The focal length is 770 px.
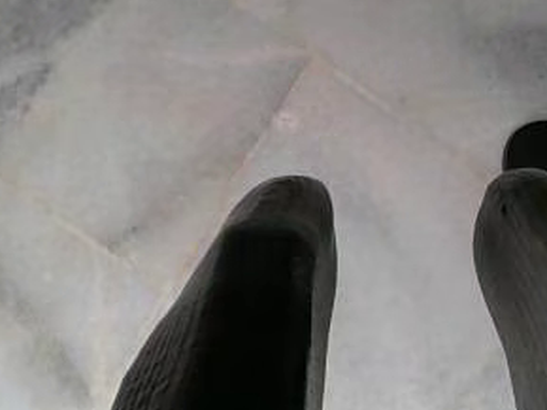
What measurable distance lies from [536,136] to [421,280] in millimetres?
156

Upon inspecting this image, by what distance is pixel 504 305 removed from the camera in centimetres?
8.8

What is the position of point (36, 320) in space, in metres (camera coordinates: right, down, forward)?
(-0.221, 0.107, 0.763)

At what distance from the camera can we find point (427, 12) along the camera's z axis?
0.643 metres

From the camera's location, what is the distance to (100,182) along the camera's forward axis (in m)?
0.735

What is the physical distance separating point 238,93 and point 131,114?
0.343ft

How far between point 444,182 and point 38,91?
0.389 metres

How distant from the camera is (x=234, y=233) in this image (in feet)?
0.276

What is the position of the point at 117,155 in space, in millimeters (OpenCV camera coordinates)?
(-142, -46, 729)

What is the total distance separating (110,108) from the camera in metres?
0.728

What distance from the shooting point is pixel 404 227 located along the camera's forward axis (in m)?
0.661

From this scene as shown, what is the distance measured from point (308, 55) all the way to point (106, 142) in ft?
0.675

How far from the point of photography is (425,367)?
66.4cm

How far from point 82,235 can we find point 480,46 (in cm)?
40.1

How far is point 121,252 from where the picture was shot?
734 millimetres

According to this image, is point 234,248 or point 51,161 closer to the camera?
point 234,248

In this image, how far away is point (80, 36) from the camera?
28.84 inches

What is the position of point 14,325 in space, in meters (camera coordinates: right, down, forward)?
(-0.244, 0.113, 0.770)

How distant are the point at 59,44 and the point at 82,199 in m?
0.147

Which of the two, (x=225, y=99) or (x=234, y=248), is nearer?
(x=234, y=248)
